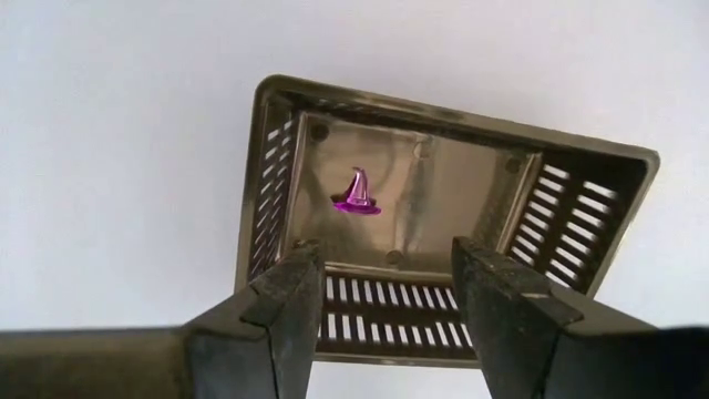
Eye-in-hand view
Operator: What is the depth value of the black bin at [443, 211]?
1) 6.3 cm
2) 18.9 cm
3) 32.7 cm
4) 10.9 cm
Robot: 2
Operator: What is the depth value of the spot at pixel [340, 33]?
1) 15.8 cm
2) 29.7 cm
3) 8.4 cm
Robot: 1
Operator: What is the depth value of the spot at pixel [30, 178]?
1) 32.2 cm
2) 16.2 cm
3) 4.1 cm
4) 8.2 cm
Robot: 2
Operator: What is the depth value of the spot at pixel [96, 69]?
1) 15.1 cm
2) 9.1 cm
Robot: 1
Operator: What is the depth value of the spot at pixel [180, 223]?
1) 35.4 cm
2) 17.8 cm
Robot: 2
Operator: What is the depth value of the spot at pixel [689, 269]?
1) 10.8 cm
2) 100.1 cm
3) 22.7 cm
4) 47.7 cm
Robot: 3
